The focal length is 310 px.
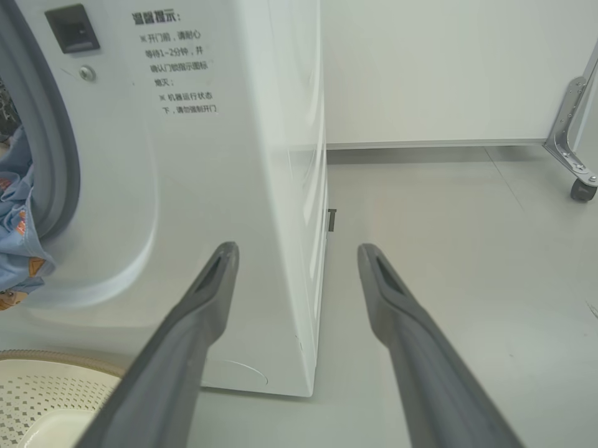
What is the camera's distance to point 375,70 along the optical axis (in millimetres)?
713

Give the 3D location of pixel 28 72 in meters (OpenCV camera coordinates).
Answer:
(-0.160, -0.090, 0.166)

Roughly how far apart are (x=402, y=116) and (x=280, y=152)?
2.220ft

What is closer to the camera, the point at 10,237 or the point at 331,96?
the point at 10,237

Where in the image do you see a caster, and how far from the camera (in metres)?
(582, 187), 0.714 metres

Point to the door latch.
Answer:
(71, 28)

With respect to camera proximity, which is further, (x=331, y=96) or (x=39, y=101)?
(x=331, y=96)

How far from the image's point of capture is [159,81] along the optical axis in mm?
147

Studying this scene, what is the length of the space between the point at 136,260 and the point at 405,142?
2.459ft

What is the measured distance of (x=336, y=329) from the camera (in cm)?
52.9

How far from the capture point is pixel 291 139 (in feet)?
0.788

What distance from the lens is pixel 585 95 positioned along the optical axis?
0.745 m

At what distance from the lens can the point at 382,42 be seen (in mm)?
677

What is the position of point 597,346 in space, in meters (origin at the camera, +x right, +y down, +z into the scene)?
(0.463, 0.190, 0.476)

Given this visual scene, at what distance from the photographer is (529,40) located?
66.7cm

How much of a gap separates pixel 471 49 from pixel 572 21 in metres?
0.210

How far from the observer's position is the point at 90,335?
35.5cm

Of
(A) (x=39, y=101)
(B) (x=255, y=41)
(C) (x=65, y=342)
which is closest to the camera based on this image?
(B) (x=255, y=41)

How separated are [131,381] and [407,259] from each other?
630mm
